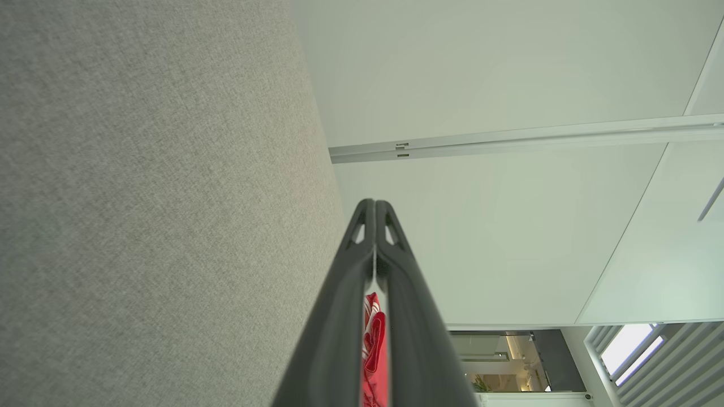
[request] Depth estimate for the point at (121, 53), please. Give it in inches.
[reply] 5.0 inches.
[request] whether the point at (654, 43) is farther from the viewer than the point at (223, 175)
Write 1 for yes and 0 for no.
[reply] 1
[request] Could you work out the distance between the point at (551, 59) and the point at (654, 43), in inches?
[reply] 9.4 inches.
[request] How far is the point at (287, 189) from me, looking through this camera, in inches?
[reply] 11.1 inches.
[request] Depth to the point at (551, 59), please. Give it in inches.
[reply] 24.5 inches.
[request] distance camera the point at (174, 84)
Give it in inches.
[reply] 6.1 inches.
